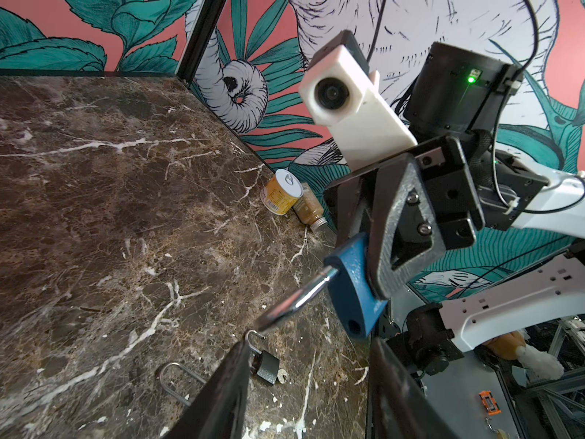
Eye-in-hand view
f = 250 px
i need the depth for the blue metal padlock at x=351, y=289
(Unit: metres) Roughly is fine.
About 0.11 metres.
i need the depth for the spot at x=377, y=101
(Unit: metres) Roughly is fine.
About 0.15 metres.
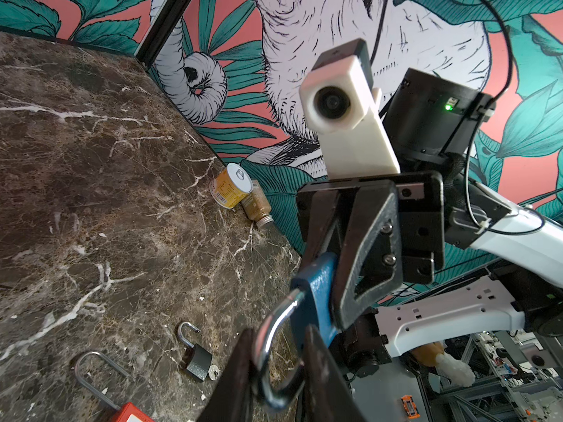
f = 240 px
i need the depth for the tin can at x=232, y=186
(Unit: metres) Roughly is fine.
About 0.50 metres.
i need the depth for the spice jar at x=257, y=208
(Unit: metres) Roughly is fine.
About 0.56 metres.
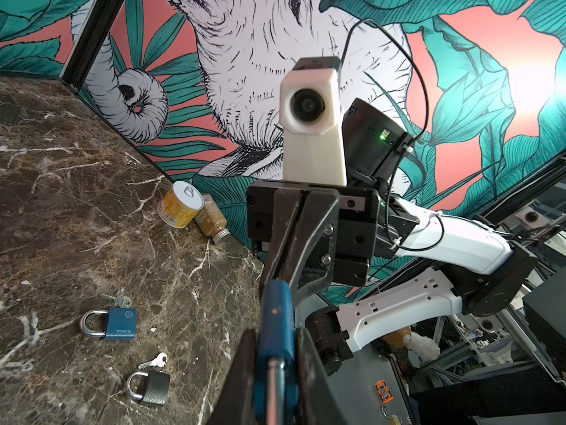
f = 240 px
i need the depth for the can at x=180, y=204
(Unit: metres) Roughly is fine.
About 0.47 metres.
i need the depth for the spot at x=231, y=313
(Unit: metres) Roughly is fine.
About 0.47 metres.
